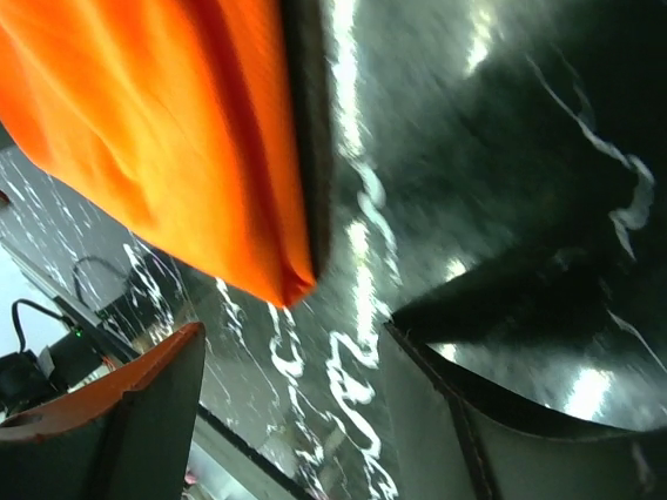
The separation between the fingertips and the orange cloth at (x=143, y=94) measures 8 cm.
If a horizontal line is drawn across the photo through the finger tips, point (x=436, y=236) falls above it.
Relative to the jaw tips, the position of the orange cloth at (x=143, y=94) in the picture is higher.
